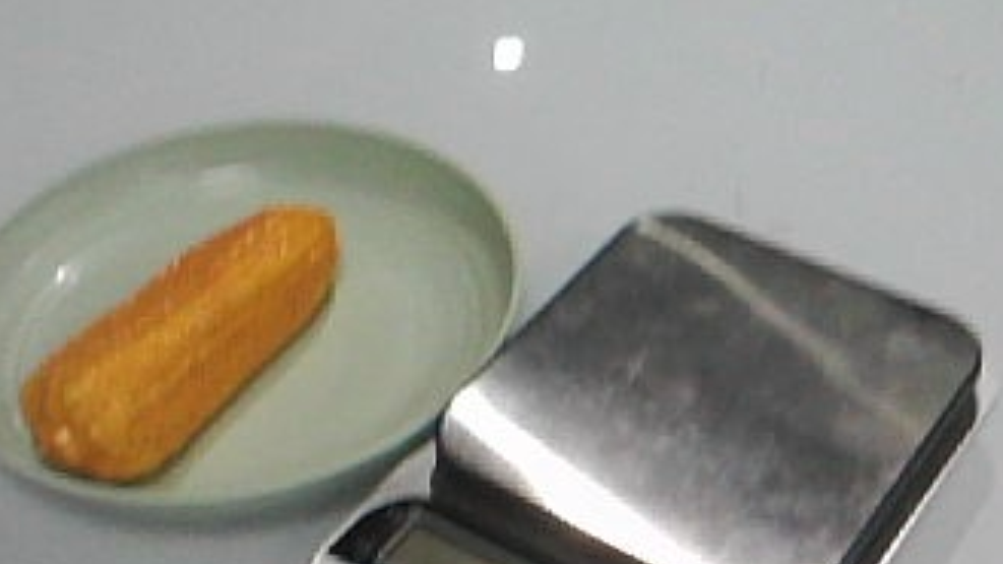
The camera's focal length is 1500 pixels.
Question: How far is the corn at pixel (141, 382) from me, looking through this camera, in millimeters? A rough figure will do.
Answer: About 468mm from the camera.

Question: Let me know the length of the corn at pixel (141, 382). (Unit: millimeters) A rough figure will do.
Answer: Somewhere around 130mm.

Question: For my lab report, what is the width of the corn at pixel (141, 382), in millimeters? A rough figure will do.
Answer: 46mm or so.

